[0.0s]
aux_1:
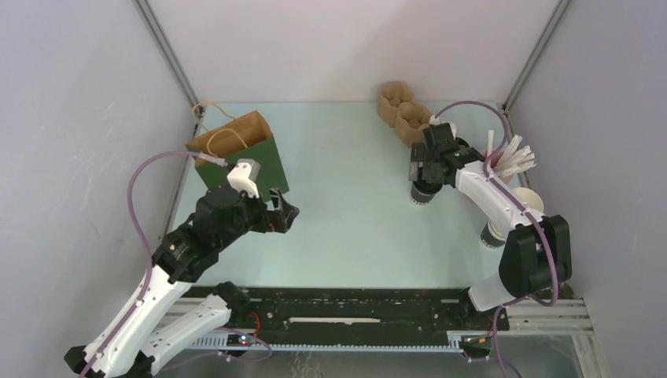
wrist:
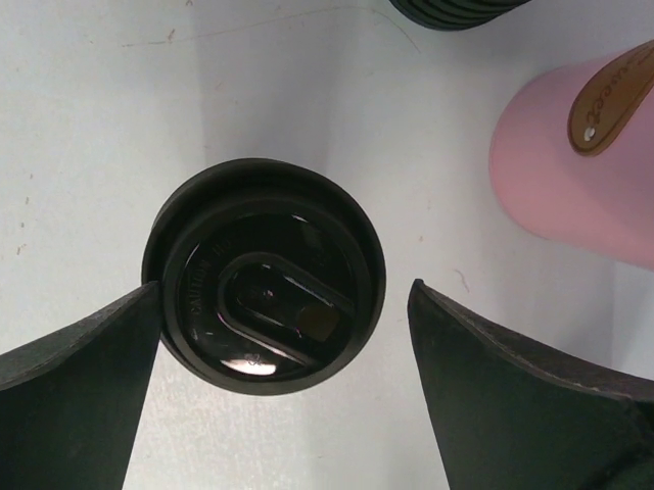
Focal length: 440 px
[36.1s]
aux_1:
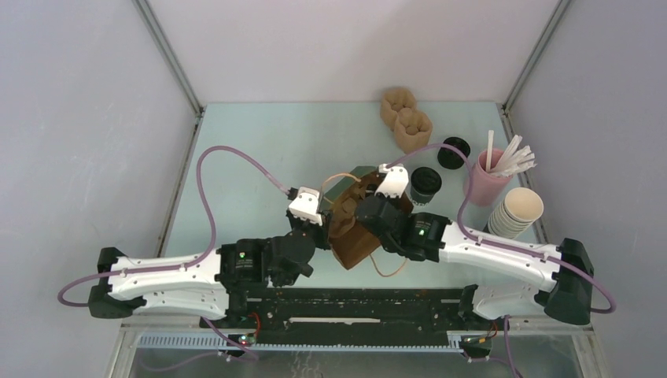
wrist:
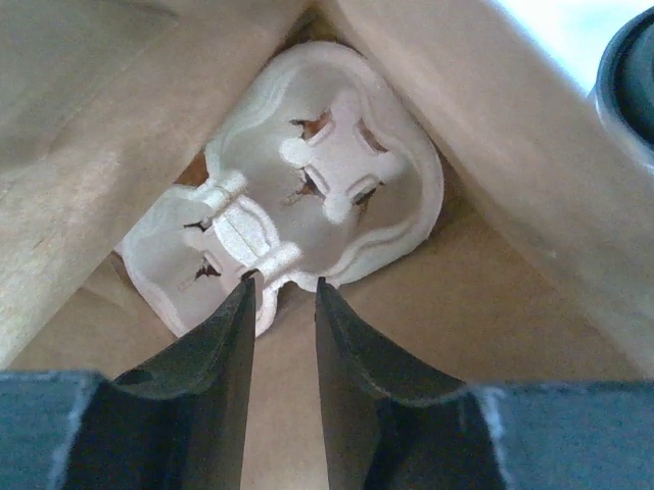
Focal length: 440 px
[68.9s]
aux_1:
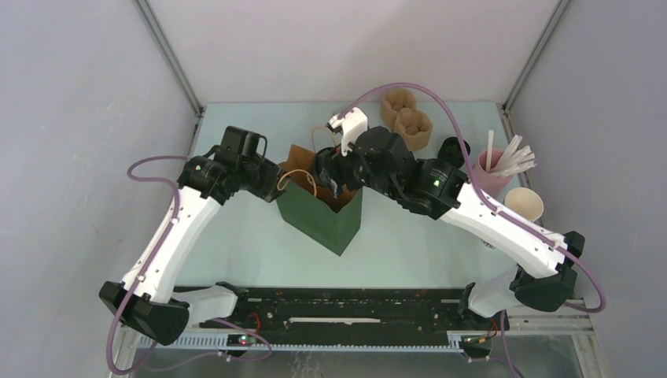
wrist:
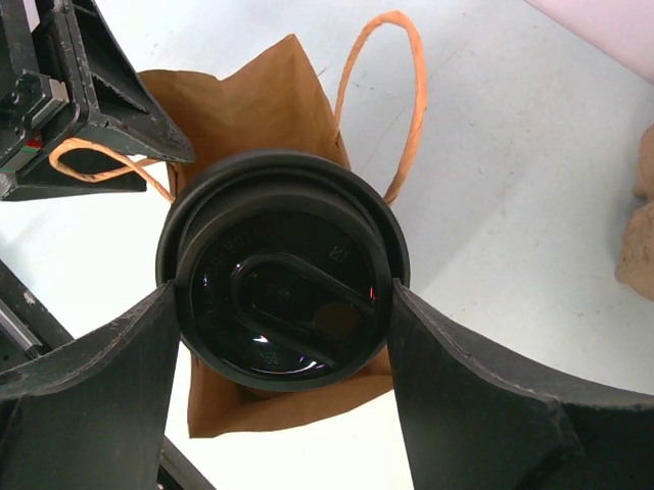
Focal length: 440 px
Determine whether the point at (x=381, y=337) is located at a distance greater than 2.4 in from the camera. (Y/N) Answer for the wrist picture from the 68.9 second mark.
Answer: Y
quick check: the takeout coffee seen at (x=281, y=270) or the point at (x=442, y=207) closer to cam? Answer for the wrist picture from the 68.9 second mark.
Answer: The nearer one is the takeout coffee seen at (x=281, y=270).
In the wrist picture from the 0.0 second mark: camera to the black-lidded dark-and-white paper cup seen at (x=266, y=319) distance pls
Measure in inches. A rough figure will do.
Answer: 6 in.
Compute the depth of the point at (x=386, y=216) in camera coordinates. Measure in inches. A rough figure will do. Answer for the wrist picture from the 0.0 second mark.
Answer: About 11 in from the camera.
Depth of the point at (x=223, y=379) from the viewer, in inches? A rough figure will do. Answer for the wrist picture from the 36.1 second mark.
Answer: That's 3 in.
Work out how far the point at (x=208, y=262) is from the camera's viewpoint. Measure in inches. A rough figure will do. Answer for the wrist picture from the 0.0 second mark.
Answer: That's 6 in.
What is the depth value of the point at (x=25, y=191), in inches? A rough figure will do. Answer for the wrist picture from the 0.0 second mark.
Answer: The depth is 10 in.
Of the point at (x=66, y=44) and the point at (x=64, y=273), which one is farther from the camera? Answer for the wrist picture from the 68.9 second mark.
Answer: I think the point at (x=64, y=273).
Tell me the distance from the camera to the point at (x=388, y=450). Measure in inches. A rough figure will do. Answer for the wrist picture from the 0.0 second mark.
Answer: That's 12 in.
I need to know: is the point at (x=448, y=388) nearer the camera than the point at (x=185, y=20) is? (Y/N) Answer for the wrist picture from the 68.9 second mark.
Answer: Y
